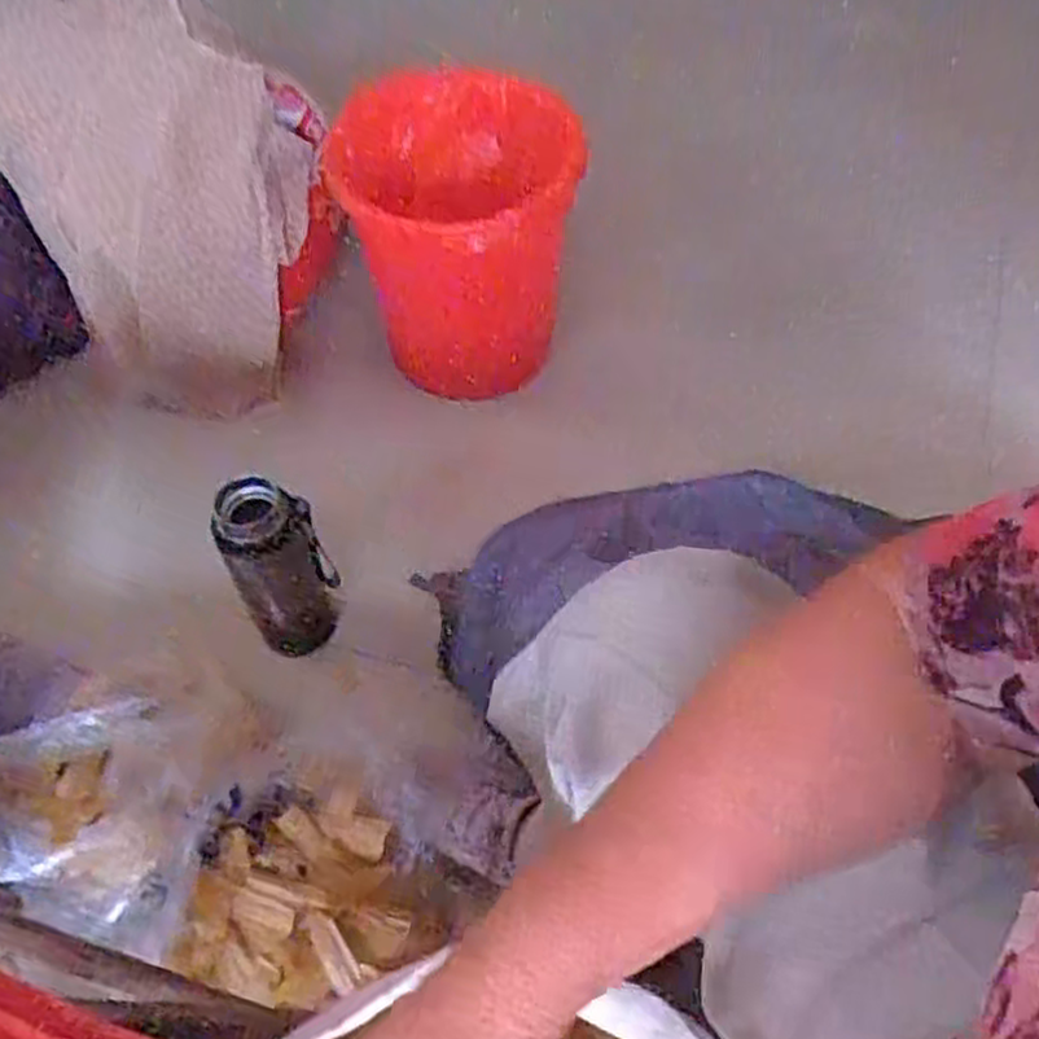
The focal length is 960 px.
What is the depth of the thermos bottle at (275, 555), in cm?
85.6
